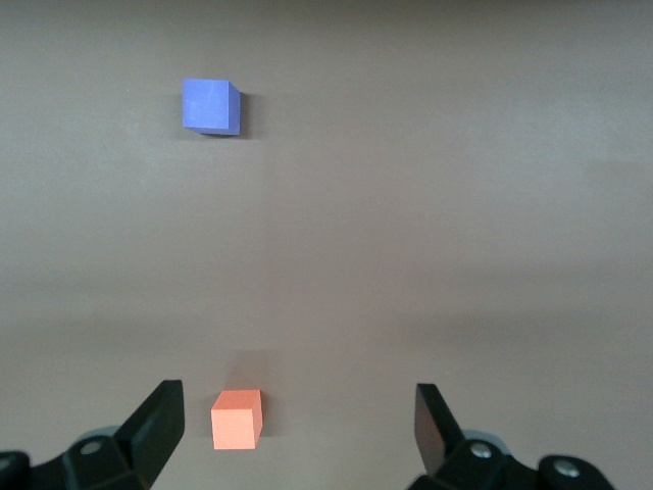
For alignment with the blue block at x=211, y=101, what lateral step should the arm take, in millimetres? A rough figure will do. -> 135 mm left.
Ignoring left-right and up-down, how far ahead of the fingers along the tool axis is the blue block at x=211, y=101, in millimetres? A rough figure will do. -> 364 mm.
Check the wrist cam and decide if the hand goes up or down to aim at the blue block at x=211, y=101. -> Up.
